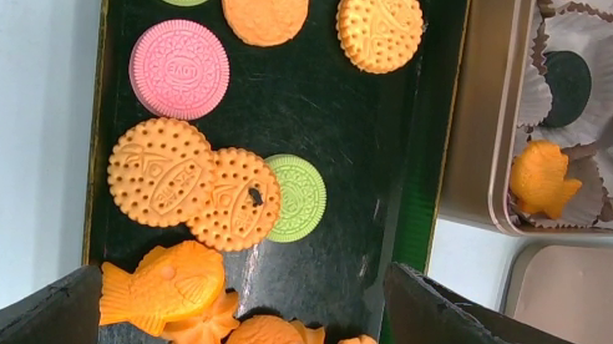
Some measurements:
[request] Which way across the photo must the orange fish be dragged so that it reaches the dark cookie? Answer right or left.
[reply] right
[request] Relative to the photo, should the orange fish be pushed down or up so it arrives at the dark cookie?
[reply] up
